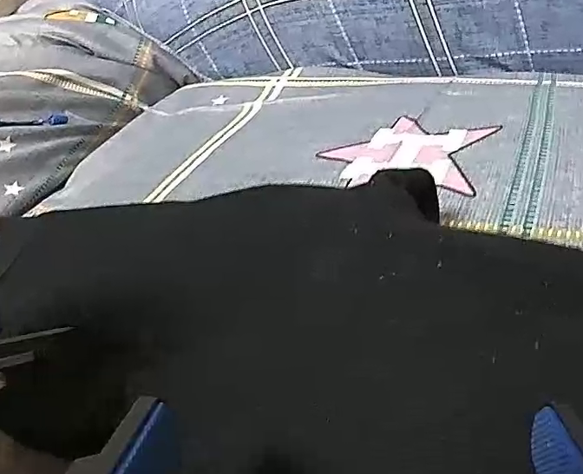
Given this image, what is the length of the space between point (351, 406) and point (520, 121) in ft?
0.72

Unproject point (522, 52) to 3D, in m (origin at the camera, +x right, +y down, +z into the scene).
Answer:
(0.186, -0.155, 0.392)

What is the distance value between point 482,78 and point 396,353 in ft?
0.99

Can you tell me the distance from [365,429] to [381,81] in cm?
33.8

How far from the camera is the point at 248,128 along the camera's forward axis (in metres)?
0.40

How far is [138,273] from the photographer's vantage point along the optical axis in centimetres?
23.5

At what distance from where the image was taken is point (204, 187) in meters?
0.34

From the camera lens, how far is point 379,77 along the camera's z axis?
0.44 metres

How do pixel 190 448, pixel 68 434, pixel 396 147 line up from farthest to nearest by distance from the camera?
1. pixel 396 147
2. pixel 68 434
3. pixel 190 448

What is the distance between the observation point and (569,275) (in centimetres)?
16.5

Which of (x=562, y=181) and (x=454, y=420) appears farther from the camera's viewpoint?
(x=562, y=181)

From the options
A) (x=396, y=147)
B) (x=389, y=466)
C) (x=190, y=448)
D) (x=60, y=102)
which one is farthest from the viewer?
(x=60, y=102)

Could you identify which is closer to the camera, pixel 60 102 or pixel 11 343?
pixel 11 343

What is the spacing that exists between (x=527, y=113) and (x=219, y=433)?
259 millimetres

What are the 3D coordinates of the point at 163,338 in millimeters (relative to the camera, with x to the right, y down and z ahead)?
(-51, 39, 205)

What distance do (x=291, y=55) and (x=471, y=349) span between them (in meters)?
0.40

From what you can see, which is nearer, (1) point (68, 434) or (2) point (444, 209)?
(1) point (68, 434)

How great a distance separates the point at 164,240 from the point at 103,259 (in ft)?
0.12

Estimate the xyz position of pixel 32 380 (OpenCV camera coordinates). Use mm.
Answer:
(-87, 46, 158)

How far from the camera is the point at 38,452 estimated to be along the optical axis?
0.21 metres

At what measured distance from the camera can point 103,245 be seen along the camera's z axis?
26.8 centimetres

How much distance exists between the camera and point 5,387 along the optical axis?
0.15 metres

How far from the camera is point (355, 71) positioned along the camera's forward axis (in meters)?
0.47
